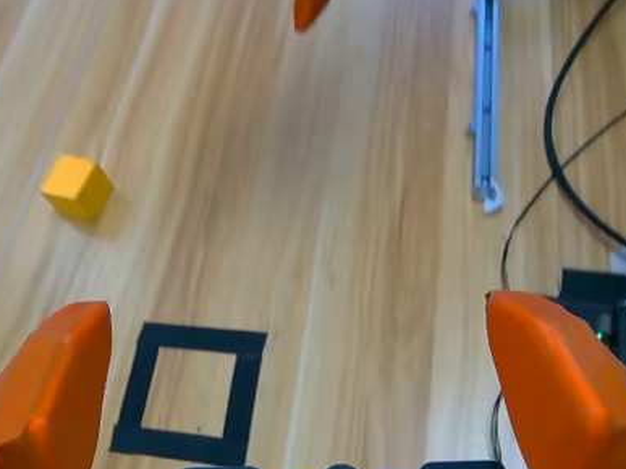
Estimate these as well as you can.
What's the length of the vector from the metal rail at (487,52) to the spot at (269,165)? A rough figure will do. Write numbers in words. two hundred nine millimetres
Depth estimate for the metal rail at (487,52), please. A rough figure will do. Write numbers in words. five hundred sixty-five millimetres
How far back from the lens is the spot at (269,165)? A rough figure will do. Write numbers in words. five hundred fifty-two millimetres
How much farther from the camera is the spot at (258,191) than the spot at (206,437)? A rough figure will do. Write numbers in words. one hundred four millimetres
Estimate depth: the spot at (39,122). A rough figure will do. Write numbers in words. six hundred thirty millimetres
